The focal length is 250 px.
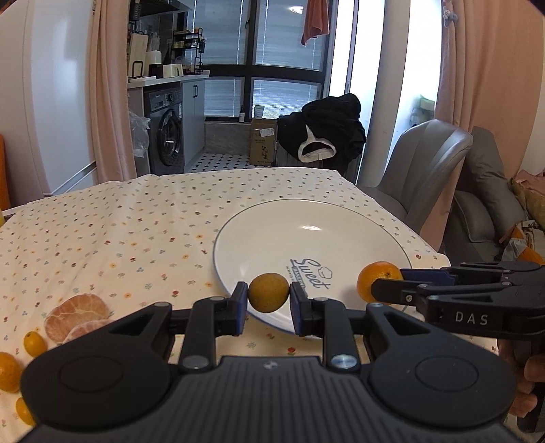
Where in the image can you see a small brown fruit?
[268,292]

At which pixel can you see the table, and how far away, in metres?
[136, 218], 0.332 metres

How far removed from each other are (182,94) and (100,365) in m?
2.152

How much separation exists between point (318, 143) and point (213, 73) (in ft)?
6.302

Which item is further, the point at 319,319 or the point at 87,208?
the point at 87,208

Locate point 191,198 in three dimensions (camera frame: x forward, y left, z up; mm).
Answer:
(393, 126, 47)

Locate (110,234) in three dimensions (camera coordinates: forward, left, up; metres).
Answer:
(0.280, 0.207, -0.008)

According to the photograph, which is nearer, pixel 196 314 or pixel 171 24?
pixel 196 314

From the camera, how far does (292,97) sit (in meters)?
2.462

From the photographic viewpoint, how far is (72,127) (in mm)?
723

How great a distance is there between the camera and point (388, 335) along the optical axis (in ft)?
0.223

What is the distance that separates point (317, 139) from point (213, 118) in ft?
6.145

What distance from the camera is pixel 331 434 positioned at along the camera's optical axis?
0.036 meters

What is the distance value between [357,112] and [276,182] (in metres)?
0.941

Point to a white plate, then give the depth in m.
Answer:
(307, 222), 0.320 m

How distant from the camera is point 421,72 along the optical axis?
91.8 centimetres

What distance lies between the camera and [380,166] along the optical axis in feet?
3.896

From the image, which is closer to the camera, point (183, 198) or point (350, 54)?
point (183, 198)

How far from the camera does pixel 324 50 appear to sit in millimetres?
2098

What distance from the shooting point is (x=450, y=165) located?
0.722 meters
